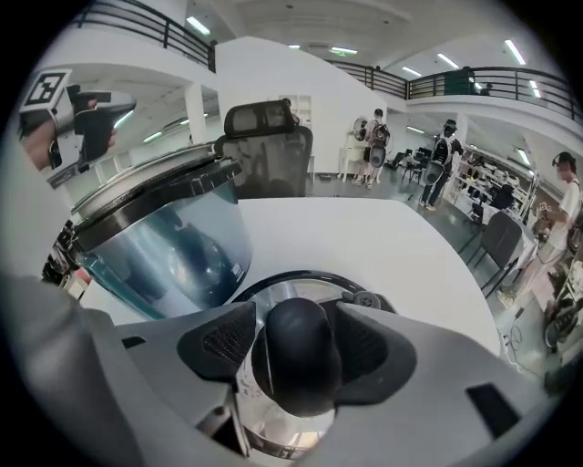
The distance between the camera and pixel <306, 211> comes out to 40.1 centimeters.
The segment joining pixel <413, 198> and pixel <293, 137> has a length of 329.1 centimeters.
Of pixel <413, 198> and pixel <303, 202>, the camera is closer to pixel <303, 202>.
